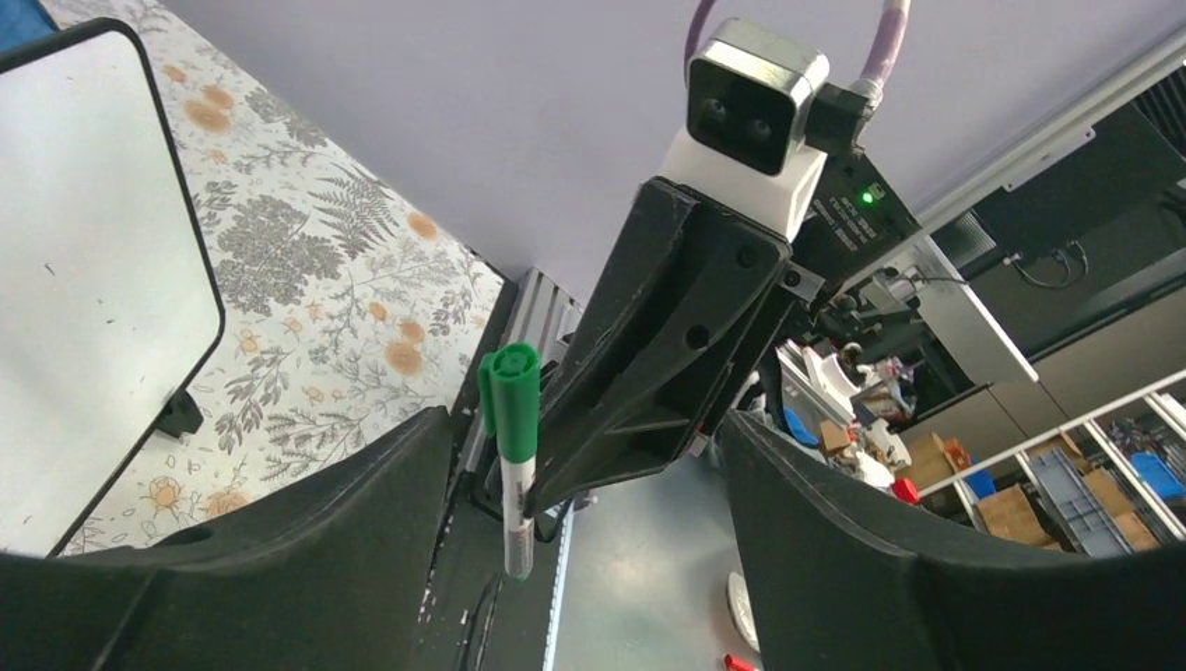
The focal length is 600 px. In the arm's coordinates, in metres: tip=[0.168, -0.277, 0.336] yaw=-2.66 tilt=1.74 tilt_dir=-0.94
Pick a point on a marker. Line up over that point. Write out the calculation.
Marker: at (508, 373)
Spot straight below the gripper: (532, 461)
Error right in the picture ≈ -0.024 m
Error up in the picture ≈ -0.003 m
Picture right, in the arm's axes = (cos(yaw), sin(yaw)) = (cos(-2.66), sin(-2.66)) = (-0.886, -0.463)
Picture up, in the arm's axes = (-sin(yaw), cos(yaw)) = (0.463, -0.886)
Move = error right × picture right + error up × picture up = -0.024 × (-0.886, -0.463) + (-0.003) × (0.463, -0.886) = (0.020, 0.014) m
New position = tip + move = (0.168, -0.277) + (0.020, 0.014) = (0.188, -0.263) m
Length of the move = √(0.020² + 0.014²) = 0.024 m
Lined up before moving (within 0.02 m)? 0.024 ≥ 0.02, so no
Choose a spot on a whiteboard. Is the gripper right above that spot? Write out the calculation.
Whiteboard: at (109, 299)
Spot straight below the gripper: (532, 461)
Error right in the picture ≈ -0.147 m
Error up in the picture ≈ 0.156 m
Picture right, in the arm's axes = (cos(yaw), sin(yaw)) = (cos(-2.66), sin(-2.66)) = (-0.886, -0.463)
Picture up, in the arm's axes = (-sin(yaw), cos(yaw)) = (0.463, -0.886)
Move = error right × picture right + error up × picture up = -0.147 × (-0.886, -0.463) + 0.156 × (0.463, -0.886) = (0.202, -0.070) m
New position = tip + move = (0.168, -0.277) + (0.202, -0.070) = (0.370, -0.347) m
Length of the move = √(0.202² + (-0.070)²) = 0.214 m
Lined up (within 0.02 m)? 0.214 ≥ 0.02, so no
